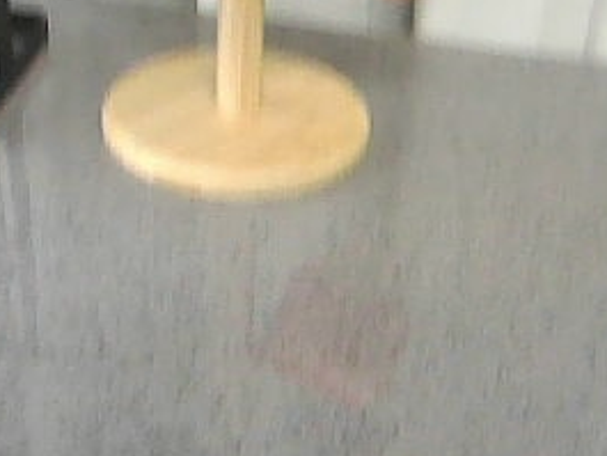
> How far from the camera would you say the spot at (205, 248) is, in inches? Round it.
approx. 20 inches
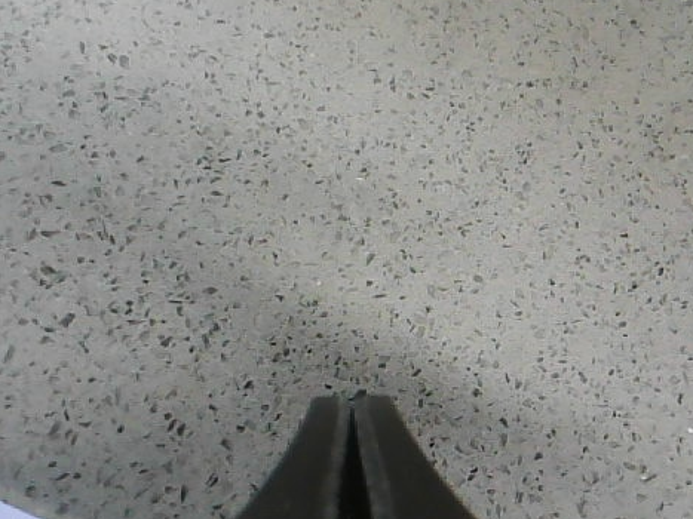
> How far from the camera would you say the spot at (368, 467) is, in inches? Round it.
approx. 4 inches
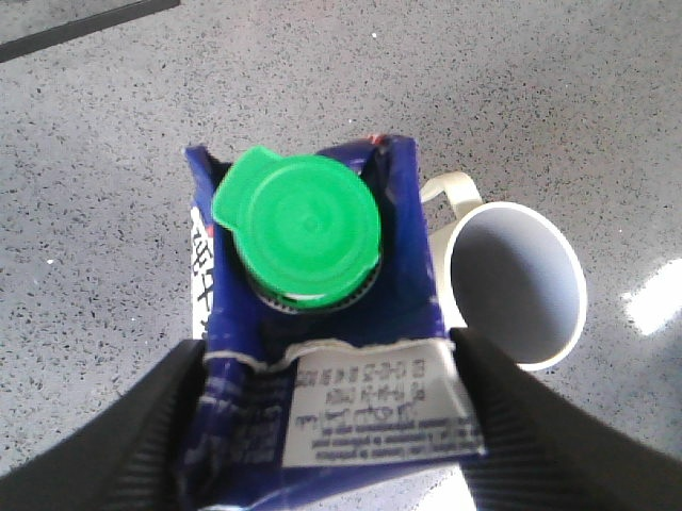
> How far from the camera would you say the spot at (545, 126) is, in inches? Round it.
approx. 16 inches
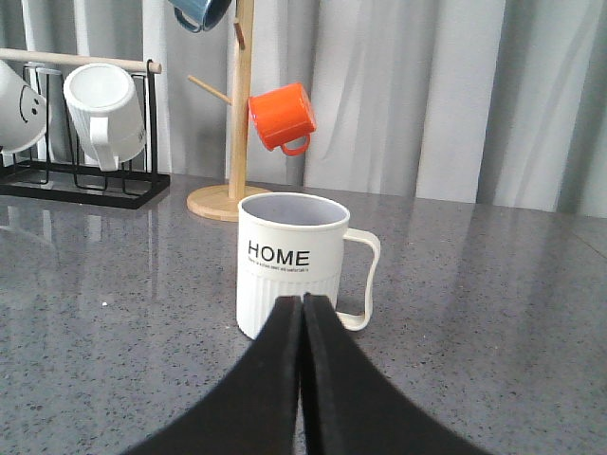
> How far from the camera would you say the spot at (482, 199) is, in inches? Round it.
approx. 31 inches
